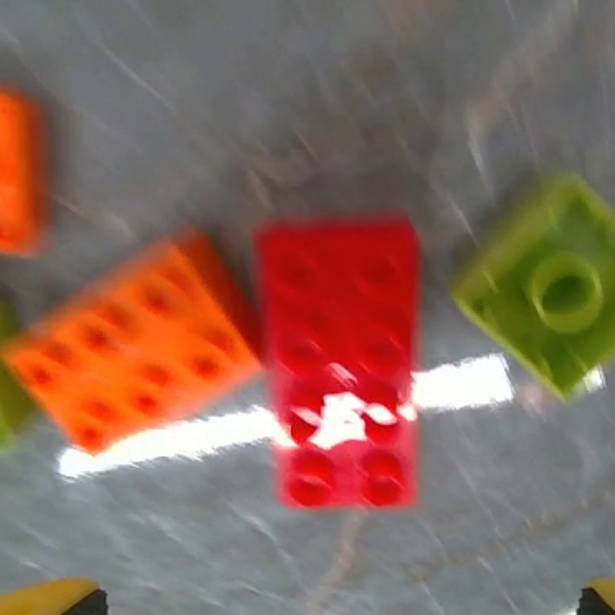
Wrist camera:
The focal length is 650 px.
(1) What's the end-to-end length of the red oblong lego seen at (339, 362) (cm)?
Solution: Around 6.3 cm long.
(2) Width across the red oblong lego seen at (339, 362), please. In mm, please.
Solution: Something like 30 mm.
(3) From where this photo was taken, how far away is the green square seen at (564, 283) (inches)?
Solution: Estimated at 5.0 in.
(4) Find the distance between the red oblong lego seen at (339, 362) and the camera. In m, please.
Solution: About 0.133 m.
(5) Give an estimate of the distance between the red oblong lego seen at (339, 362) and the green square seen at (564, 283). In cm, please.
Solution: Approximately 4.7 cm.
